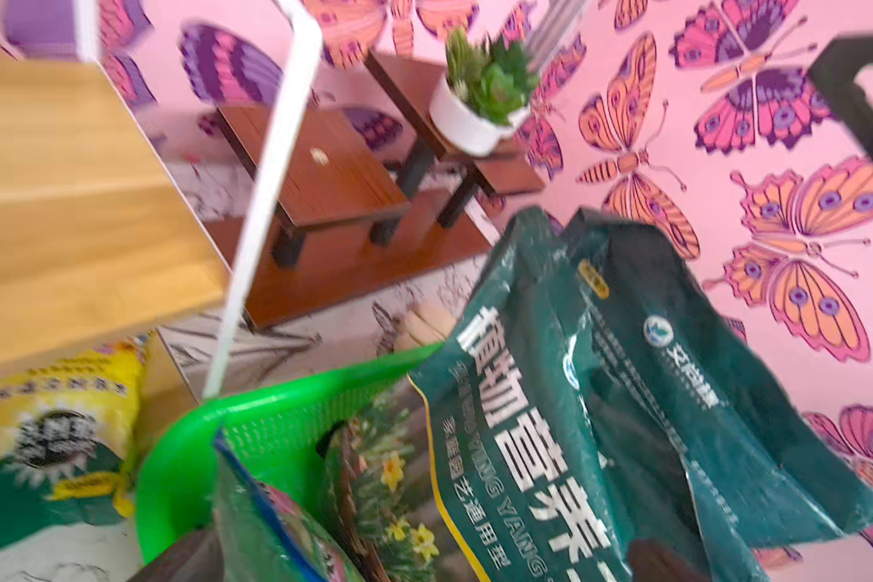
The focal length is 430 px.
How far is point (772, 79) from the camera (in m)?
0.554
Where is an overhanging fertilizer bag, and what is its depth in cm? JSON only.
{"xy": [591, 424], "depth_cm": 24.6}
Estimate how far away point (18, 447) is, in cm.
27.3
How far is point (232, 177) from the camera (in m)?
0.588
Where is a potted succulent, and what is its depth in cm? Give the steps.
Position in the image: (480, 99)
Endpoints: (467, 153), (497, 39)
Span in pixels = √((497 - 467)² + (153 - 39)²) = 118 px
Actual span ≈ 11.2 cm
Distance from the camera = focal length × actual span / span in pixels = 430 × 11.2 / 118 = 40.8 cm
